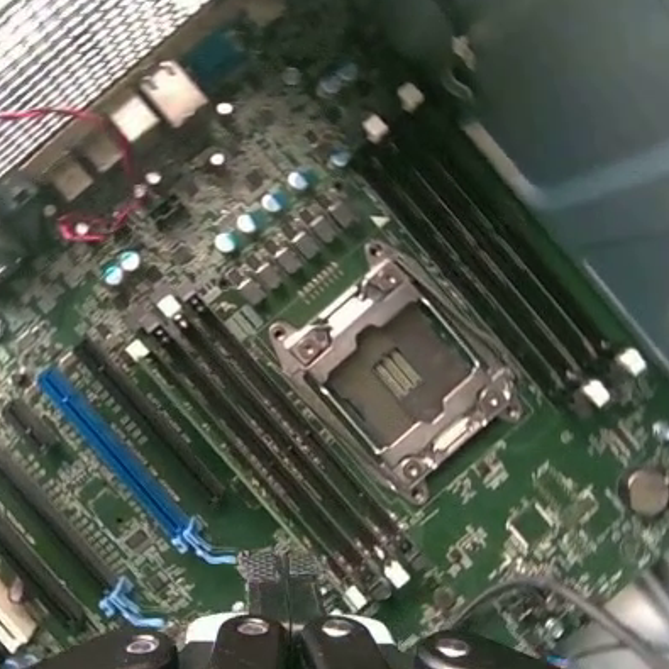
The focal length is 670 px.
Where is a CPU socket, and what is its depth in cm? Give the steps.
Pixel: (405, 370)
Edge pixels: (337, 300), (467, 443)
Apparent size = √((467 − 337)² + (443 − 300)²) = 193 px
True size ≈ 8.5 cm
Depth = focal length × true size ÷ apparent size = 670 × 8.5 ÷ 193 = 29.5 cm
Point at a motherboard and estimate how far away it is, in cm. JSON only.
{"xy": [326, 353], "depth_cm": 28.7}
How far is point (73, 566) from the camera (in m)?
0.290
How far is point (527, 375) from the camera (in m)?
0.297
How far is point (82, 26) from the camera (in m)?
0.204
